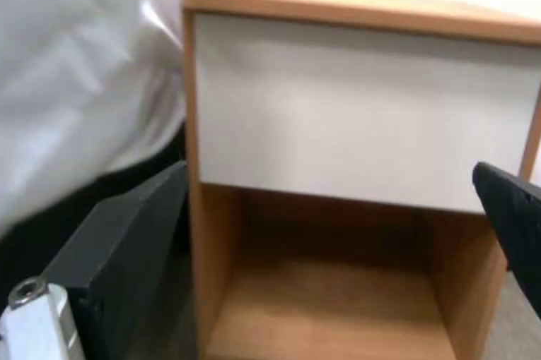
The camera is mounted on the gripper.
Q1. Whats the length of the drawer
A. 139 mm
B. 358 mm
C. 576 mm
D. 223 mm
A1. B

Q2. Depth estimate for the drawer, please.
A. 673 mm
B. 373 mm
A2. B

